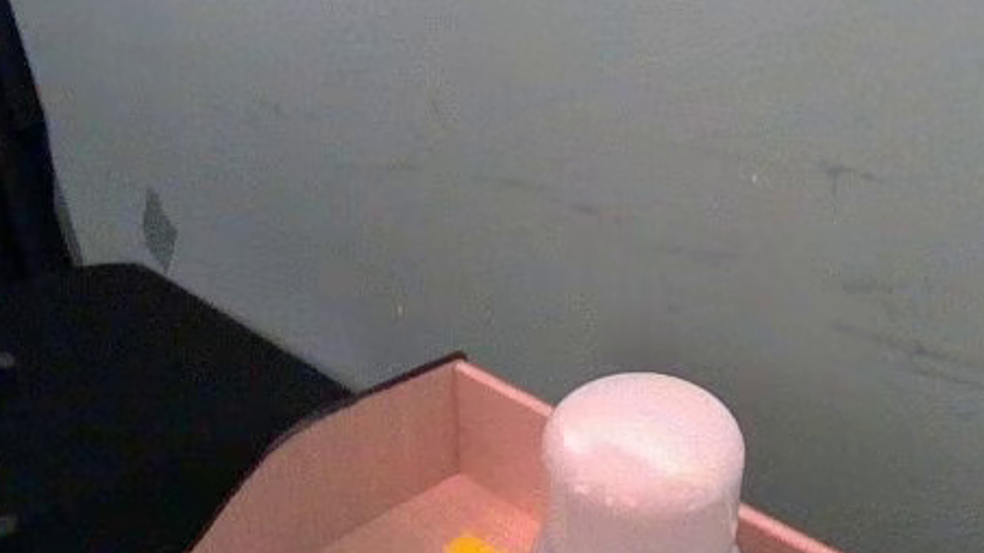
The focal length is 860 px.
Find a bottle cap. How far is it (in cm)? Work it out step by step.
Position in the image: (638, 447)
Opposite edges: (551, 488), (739, 488)
Size in pixels = 739 - 551 = 188 px
True size: about 3.0 cm
Distance from the camera = focal length * true size / size in pixels = 860 * 3.0 / 188 = 13.7 cm
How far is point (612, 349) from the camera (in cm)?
42.0
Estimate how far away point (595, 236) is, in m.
0.403
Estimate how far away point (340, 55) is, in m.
0.488
